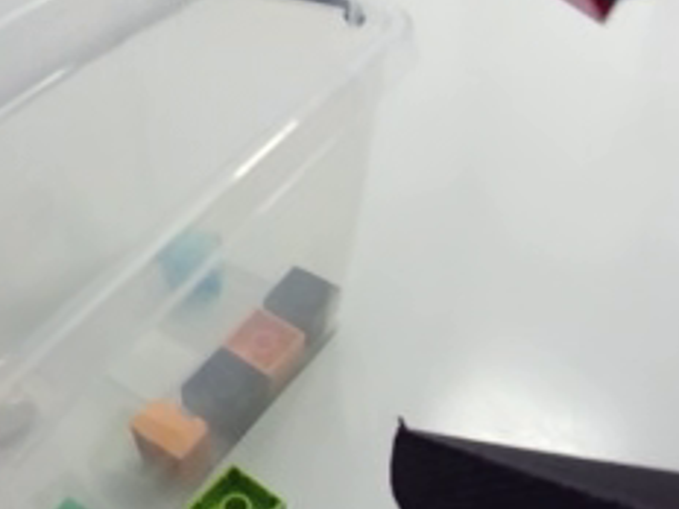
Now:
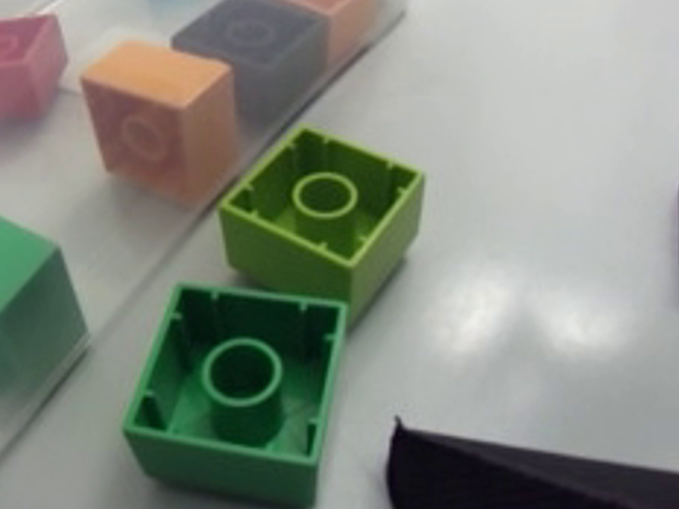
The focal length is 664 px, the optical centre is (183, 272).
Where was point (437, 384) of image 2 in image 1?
out of view
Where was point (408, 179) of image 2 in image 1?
[278, 501]
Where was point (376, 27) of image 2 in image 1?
[307, 357]
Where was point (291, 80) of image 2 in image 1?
[241, 416]
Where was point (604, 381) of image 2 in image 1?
out of view
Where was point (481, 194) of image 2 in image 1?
[336, 487]
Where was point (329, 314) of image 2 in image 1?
out of view
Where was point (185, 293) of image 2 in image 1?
out of view
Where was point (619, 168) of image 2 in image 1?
hidden
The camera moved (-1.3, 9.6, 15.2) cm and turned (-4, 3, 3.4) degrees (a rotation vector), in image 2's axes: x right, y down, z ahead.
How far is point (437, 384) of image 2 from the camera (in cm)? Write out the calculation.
Match in image 1: out of view, so can't triangulate
Depth by eye ≈ 12.3 cm
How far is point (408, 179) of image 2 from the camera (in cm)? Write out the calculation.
Match in image 1: (278, 501)
Lens distortion: too large to triangulate
Depth by eye ≈ 13.2 cm
